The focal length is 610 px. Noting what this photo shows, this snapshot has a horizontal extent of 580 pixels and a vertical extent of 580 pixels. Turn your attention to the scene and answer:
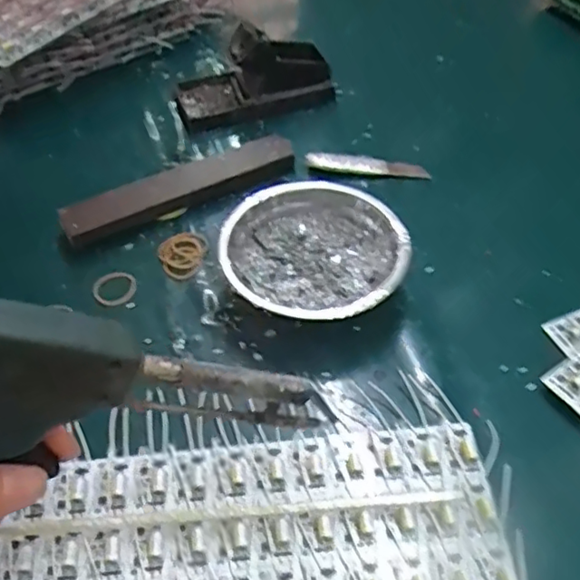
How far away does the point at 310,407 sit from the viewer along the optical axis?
0.373 metres

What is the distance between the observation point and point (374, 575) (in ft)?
1.032

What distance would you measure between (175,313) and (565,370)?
262 millimetres

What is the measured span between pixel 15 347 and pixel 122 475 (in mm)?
162

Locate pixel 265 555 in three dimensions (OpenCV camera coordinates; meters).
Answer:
(-0.013, 0.141, 0.322)

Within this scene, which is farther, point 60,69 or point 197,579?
point 60,69

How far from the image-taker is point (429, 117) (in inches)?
22.63

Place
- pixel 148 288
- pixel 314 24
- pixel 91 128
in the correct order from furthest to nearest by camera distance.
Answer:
1. pixel 314 24
2. pixel 91 128
3. pixel 148 288

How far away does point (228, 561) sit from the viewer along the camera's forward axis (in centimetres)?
32.1

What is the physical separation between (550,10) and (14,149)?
0.620m

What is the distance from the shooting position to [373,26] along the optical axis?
1333mm

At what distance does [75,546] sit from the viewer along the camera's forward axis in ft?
1.067

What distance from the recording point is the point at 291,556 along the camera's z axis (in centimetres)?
32.2

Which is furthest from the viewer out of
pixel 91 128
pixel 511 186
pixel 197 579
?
pixel 91 128

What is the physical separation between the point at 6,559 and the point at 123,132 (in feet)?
1.647

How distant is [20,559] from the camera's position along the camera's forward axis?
32.1cm

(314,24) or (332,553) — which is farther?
(314,24)

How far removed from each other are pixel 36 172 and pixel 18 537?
1.743 feet

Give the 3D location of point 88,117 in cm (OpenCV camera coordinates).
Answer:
(-21.8, -18.7, 65.9)

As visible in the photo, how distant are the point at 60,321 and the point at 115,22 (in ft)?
1.532

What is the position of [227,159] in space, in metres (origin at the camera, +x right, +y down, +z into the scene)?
(-0.051, -0.107, 0.501)

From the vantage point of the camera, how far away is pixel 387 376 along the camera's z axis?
0.399 meters

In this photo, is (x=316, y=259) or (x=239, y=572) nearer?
(x=239, y=572)
